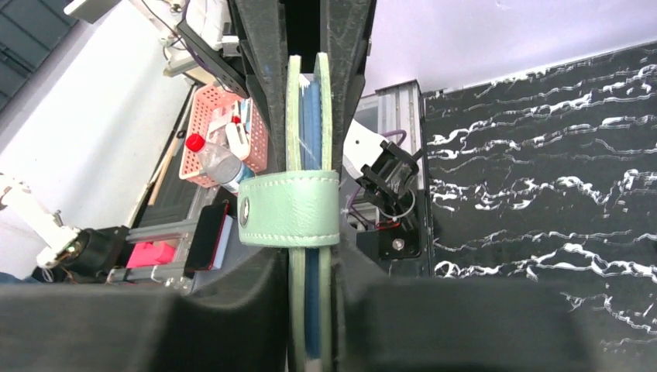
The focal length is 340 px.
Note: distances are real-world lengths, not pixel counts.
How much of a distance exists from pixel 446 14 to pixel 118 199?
2332 millimetres

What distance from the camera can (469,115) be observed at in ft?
2.10

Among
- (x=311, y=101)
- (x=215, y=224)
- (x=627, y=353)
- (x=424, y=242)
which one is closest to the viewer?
(x=311, y=101)

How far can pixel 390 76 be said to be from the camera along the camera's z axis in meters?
0.74

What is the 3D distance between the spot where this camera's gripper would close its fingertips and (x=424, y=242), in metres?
0.43

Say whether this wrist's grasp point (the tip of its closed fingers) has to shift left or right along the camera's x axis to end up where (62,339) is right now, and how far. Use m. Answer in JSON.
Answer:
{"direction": "left", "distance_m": 0.016}

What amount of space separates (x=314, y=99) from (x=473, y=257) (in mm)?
458

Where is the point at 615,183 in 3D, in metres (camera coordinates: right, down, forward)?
(0.406, -0.009, 0.470)

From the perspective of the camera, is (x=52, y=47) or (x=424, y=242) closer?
(x=424, y=242)

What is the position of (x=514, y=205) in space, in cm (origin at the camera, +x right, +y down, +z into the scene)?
(28.5, 2.5, 51.5)

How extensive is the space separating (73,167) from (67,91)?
0.47 m

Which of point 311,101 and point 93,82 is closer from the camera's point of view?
point 311,101

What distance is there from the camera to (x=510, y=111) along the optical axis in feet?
1.98

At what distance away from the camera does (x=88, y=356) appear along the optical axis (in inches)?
1.13

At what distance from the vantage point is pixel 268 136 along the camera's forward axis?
876mm

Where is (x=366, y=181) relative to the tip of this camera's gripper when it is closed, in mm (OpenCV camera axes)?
(63, -29, 342)

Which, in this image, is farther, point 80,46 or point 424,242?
point 80,46

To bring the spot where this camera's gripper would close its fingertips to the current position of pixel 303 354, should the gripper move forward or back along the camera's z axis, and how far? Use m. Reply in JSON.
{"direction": "back", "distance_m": 0.043}

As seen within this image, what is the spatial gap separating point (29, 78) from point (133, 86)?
0.56 meters

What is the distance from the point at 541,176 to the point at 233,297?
22.65 inches

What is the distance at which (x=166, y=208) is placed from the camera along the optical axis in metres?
2.26

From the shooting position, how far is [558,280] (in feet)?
1.44

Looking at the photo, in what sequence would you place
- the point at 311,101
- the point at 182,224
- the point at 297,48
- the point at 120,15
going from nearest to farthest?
the point at 311,101 → the point at 297,48 → the point at 182,224 → the point at 120,15

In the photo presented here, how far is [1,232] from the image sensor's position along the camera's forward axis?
4.833 ft

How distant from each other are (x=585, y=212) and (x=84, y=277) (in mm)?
1076

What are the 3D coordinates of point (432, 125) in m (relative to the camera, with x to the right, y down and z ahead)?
(0.205, -0.126, 0.665)

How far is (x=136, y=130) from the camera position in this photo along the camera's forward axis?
2402 mm
